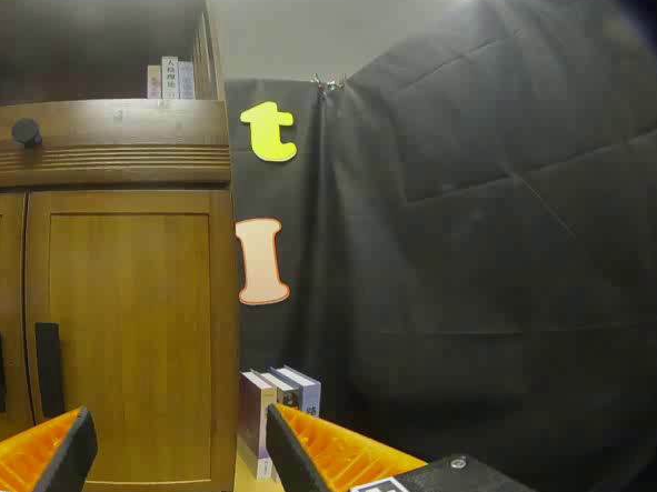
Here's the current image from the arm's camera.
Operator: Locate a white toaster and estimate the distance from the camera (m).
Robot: not in this picture
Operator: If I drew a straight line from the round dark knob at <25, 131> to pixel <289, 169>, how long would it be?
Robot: 1.010 m
